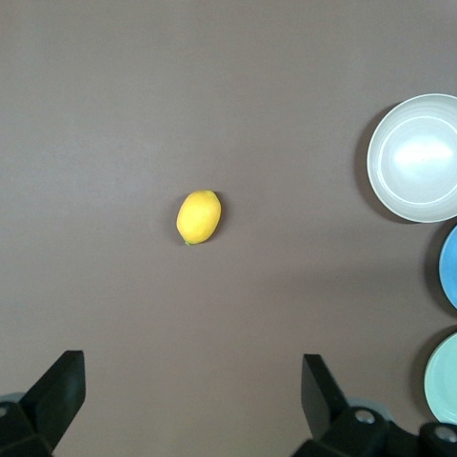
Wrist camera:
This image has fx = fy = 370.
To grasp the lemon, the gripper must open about 2.5 in.
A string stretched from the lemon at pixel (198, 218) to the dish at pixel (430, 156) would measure 15.1 in.
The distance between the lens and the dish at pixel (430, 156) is 23.1 in.
